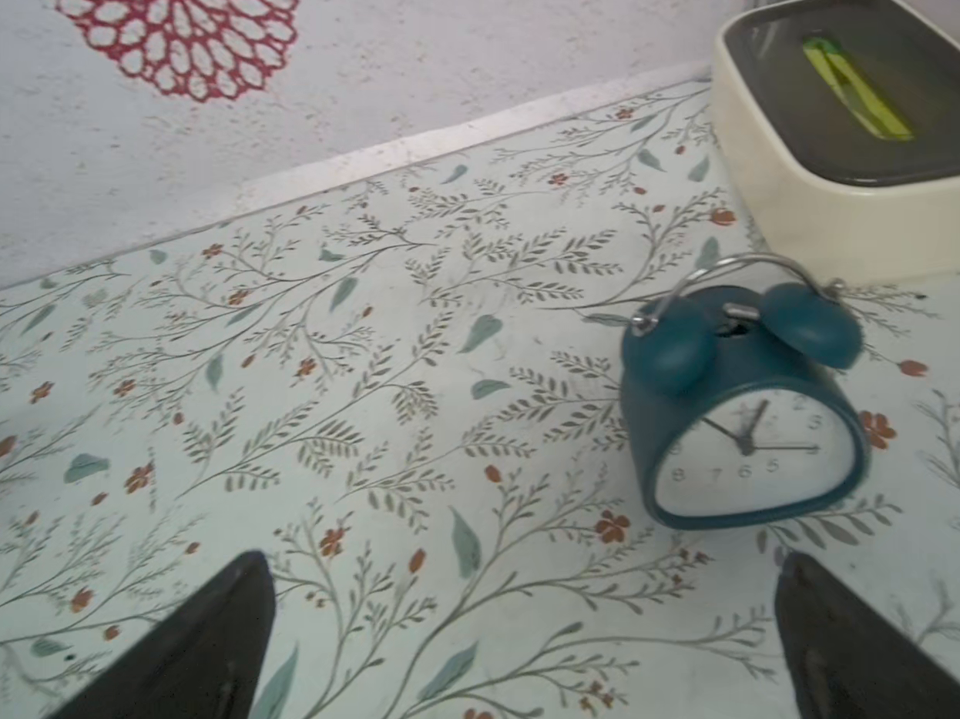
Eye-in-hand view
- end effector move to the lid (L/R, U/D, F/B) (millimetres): 191 to the right, 47 up, 230 forward
